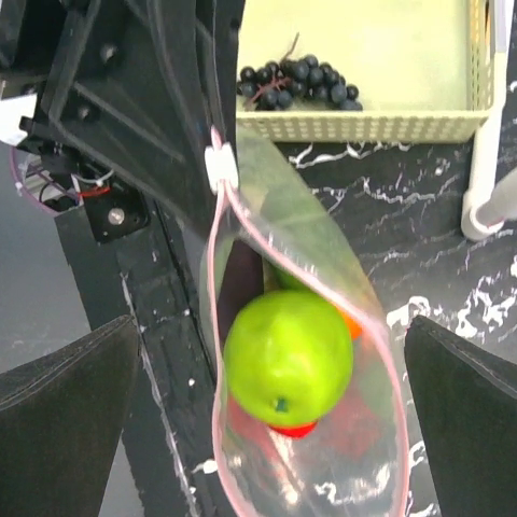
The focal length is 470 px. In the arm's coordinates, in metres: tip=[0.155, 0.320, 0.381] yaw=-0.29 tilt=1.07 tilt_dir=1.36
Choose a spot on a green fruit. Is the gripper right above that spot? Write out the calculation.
Green fruit: pixel (288, 357)
Where the gripper would land: (296, 335)
Error right in the picture ≈ -0.005 m
Error up in the picture ≈ -0.012 m
Picture right, in the arm's axes = (cos(yaw), sin(yaw)) = (cos(-0.29), sin(-0.29)) = (0.958, -0.286)
Picture up, in the arm's axes = (-sin(yaw), cos(yaw)) = (0.286, 0.958)
Move = error right × picture right + error up × picture up = -0.005 × (0.958, -0.286) + (-0.012) × (0.286, 0.958) = (-0.008, -0.010) m
Goal = tip + move = (0.155, 0.320) + (-0.008, -0.010) = (0.147, 0.310) m
Distance to move = √((-0.008)² + (-0.010)²) = 0.013 m
Lined up (within 0.02 m)? 0.013 < 0.02, so yes
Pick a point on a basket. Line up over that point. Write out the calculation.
Basket: pixel (359, 128)
Where the gripper would land: (296, 335)
Error right in the picture ≈ 0.052 m
Error up in the picture ≈ 0.222 m
Picture right, in the arm's axes = (cos(yaw), sin(yaw)) = (cos(-0.29), sin(-0.29)) = (0.958, -0.286)
Picture up, in the arm's axes = (-sin(yaw), cos(yaw)) = (0.286, 0.958)
Move = error right × picture right + error up × picture up = 0.052 × (0.958, -0.286) + 0.222 × (0.286, 0.958) = (0.113, 0.198) m
Goal = tip + move = (0.155, 0.320) + (0.113, 0.198) = (0.268, 0.518) m
Distance to move = √(0.113² + 0.198²) = 0.228 m
Lined up before moving (within 0.02 m)? 0.228 ≥ 0.02, so no
